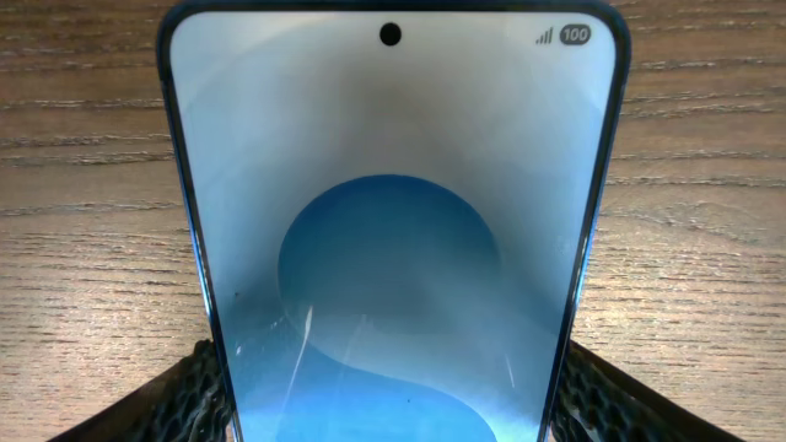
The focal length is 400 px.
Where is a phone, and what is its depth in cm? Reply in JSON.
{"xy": [391, 127], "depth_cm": 6.6}
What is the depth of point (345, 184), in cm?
7.1
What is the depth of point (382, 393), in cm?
8.8
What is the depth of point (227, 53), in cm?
6.2
